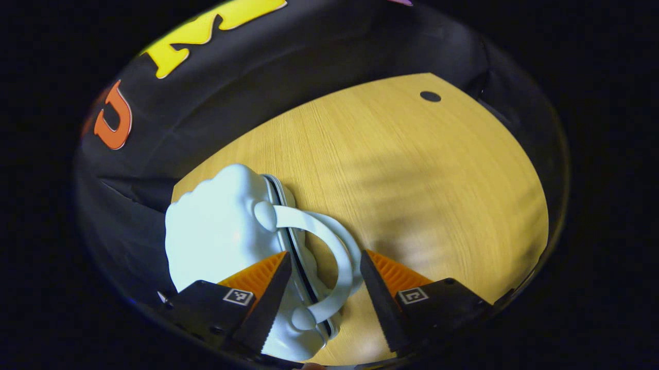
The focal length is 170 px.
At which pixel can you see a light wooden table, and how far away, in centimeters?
(412,180), 25.8 centimeters

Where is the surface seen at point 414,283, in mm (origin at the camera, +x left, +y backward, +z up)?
(-55, -79, -69)

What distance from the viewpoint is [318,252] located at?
24.3 centimetres

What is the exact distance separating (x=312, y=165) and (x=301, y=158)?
0.035 metres

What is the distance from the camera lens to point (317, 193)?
0.981ft

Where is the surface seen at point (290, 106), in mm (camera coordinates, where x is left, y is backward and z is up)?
(111, -407, 267)

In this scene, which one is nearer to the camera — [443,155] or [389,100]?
[443,155]

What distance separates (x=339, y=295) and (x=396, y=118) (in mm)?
376

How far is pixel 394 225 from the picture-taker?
240 mm

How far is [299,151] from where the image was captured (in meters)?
0.353

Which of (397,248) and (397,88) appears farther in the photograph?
(397,88)

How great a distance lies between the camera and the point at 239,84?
27.8cm

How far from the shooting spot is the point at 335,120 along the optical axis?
14.10 inches

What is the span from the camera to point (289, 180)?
0.328m

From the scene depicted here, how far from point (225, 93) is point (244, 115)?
10.1cm

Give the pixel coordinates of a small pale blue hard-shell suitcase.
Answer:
(216, 231)

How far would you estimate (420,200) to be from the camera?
241 millimetres

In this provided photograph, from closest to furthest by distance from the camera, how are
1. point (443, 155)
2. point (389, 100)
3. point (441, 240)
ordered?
point (441, 240) → point (443, 155) → point (389, 100)

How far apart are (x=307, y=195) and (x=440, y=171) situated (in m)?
0.252
